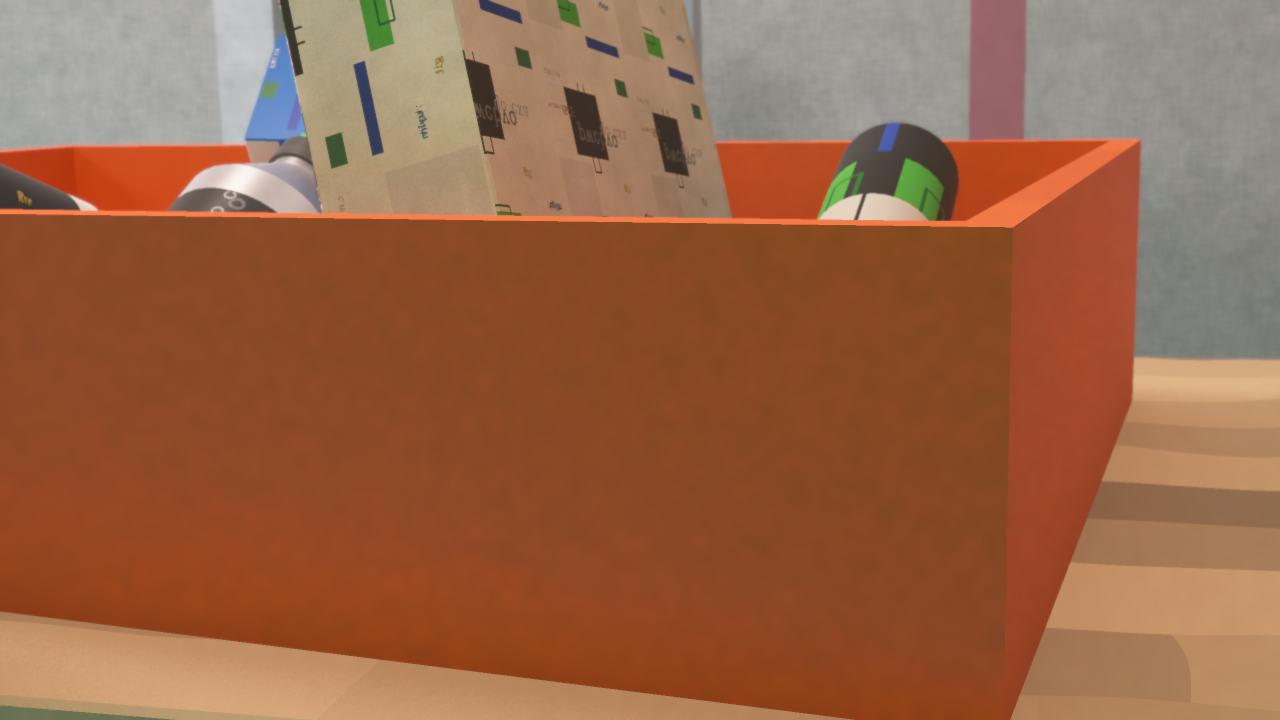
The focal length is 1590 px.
hey which is further back, point (849, 340) or point (1079, 213) Answer: point (1079, 213)
Where along the depth axis is point (128, 205), counting from the camera in mm? Say it as you would aloud. Answer: nine hundred ten millimetres
Is the camera more than 1000 millimetres away from point (464, 21)? (Y/N) Answer: N
What's the camera's distance to point (169, 303) in mm? Say it as you would aloud. Answer: four hundred thirty-seven millimetres
Depth estimate for point (191, 243), please. Measure in mm. Say it as you would aloud. Answer: four hundred thirty-one millimetres
how far is point (501, 528) from point (191, 243) in real life
Measure in mm. Say it as you would aloud. Answer: one hundred sixteen millimetres
What's the range from the camera to point (501, 528) in mm? Say it as you would aloud. Answer: four hundred twelve millimetres
If you stretched a string from point (1079, 213) straight to point (464, 21), how long would it be in mm? Say it as you would aloud. Answer: one hundred ninety-four millimetres
